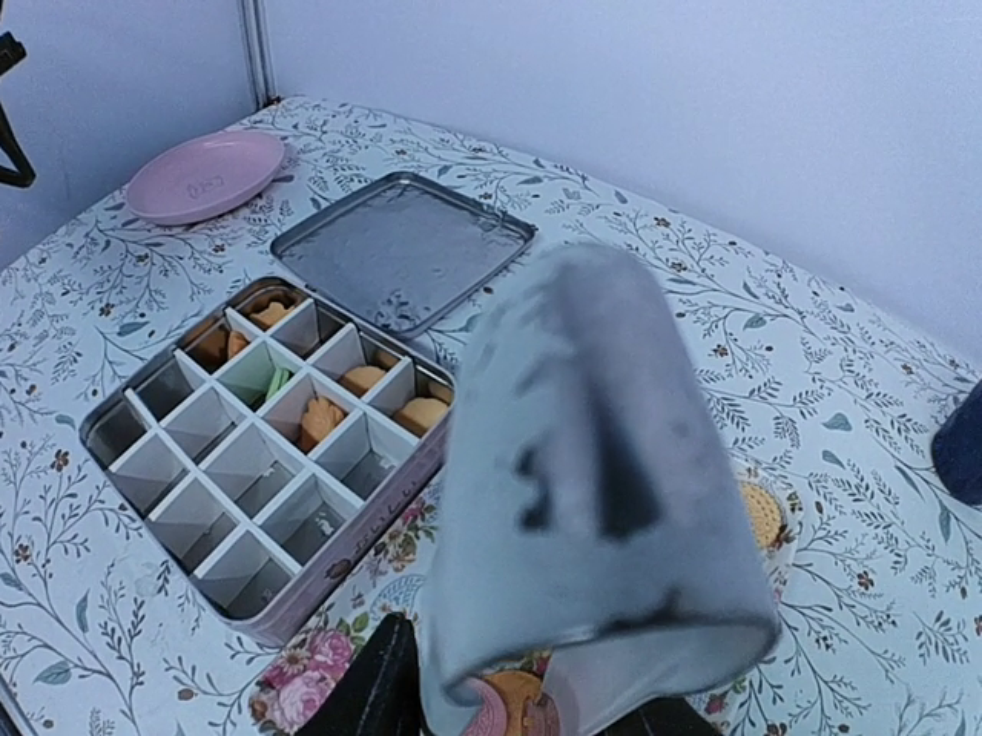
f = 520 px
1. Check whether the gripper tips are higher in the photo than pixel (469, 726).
Yes.
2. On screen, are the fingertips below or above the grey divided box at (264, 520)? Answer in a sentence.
The fingertips appear below the grey divided box at (264, 520) in the frame.
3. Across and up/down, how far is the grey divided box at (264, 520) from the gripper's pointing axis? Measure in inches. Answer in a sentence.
In the gripper's own frame, pointing the fingers straight at the grey divided box at (264, 520) calls for a shift of 4.5 inches left and 3.3 inches down.
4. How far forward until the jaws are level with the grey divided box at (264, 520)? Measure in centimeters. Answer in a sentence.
Along the gripper's pointing direction, the grey divided box at (264, 520) lies ahead of the fingertips by 11.9 centimeters.
